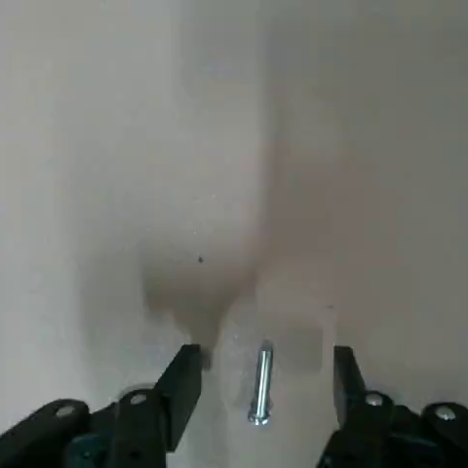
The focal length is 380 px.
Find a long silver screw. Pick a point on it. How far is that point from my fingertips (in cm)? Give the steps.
Where the fingertips would meet: at (268, 362), depth: about 15.6 cm
Long silver screw: at (260, 384), depth: about 16.7 cm
Ahead = object depth - fingertip depth = 16.7 - 15.6 = 1.1 cm
Right of the fingertips: about -0.4 cm
Down from the fingertips: about 1.4 cm
Straight-line distance = sqrt(ahead^2 + right^2 + down^2) = sqrt(1.1^2 + (-0.4)^2 + 1.4^2) = 1.8 cm
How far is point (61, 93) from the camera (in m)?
0.143
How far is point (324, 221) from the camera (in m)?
0.154
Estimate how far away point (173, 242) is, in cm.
15.5
